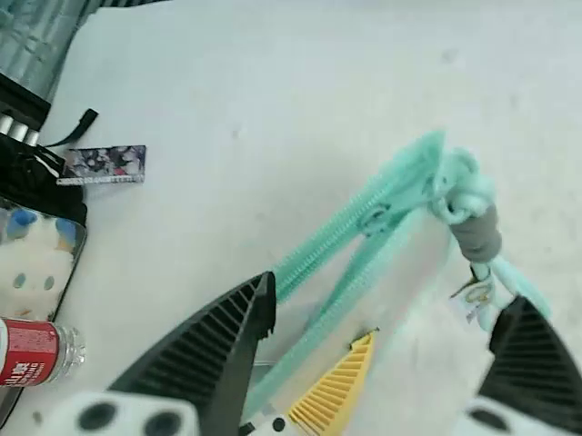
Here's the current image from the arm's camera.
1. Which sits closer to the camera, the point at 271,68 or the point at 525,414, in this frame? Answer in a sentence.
Checking the point at 271,68 against the point at 525,414, the one with less depth is the point at 525,414.
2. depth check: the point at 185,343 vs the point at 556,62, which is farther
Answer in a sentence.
Comparing the point at 556,62 and the point at 185,343, the more distant object is the point at 556,62.
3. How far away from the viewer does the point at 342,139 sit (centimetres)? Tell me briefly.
The scene depth at the point at 342,139 is 38.9 cm.
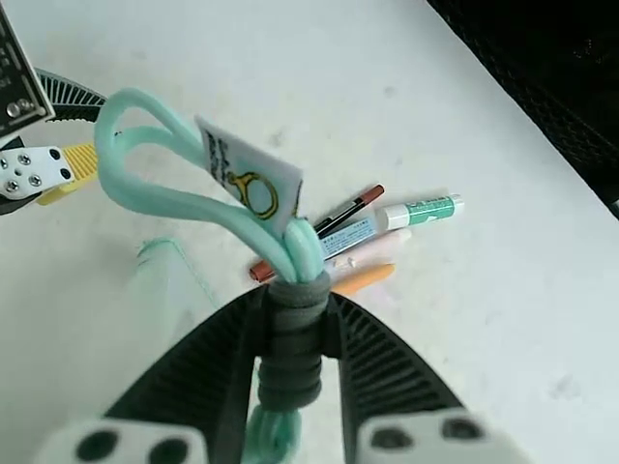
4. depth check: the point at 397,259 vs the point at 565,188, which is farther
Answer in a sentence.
Comparing the point at 565,188 and the point at 397,259, the more distant object is the point at 565,188.
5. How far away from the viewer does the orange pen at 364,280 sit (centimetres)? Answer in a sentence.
The scene depth at the orange pen at 364,280 is 35.2 cm.
